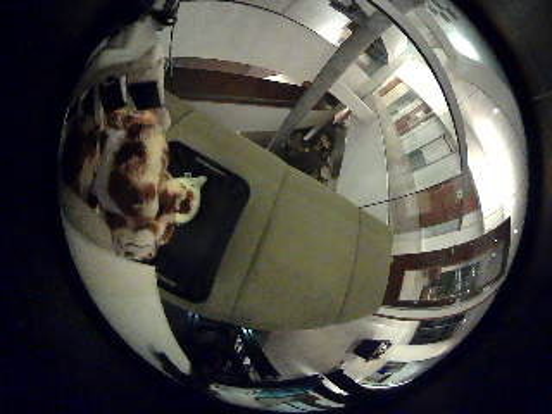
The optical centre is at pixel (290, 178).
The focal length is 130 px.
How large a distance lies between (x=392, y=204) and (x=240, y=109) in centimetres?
481.0

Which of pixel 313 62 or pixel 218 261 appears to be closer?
pixel 218 261

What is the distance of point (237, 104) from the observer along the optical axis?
11.714 ft

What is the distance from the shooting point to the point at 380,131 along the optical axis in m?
3.365

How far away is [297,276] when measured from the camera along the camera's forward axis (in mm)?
453

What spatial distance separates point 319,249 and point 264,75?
5.282 meters

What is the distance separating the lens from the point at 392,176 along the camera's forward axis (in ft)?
7.858

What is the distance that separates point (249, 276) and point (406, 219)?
248.9cm

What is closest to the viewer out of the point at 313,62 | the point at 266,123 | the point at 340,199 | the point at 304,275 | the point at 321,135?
the point at 304,275

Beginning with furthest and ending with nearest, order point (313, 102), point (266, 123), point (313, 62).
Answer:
point (266, 123)
point (313, 102)
point (313, 62)

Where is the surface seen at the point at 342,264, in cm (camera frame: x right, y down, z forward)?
(27.1, 46.9, 57.1)

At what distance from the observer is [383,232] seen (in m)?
0.852

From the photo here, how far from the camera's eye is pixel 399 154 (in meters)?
2.607

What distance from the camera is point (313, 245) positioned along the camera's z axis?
54.0 centimetres

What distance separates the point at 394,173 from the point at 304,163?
10.175 ft

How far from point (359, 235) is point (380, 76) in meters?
6.850

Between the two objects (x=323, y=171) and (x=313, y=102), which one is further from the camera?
(x=323, y=171)

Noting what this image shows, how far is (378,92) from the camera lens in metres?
4.650

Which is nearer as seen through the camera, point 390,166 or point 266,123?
point 390,166

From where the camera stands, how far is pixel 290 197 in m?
0.576

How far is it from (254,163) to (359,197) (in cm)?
294.5

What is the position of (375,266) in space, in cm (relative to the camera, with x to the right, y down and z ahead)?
(58.8, 63.3, 67.9)

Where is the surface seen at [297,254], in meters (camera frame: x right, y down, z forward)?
(0.026, 0.329, 0.492)
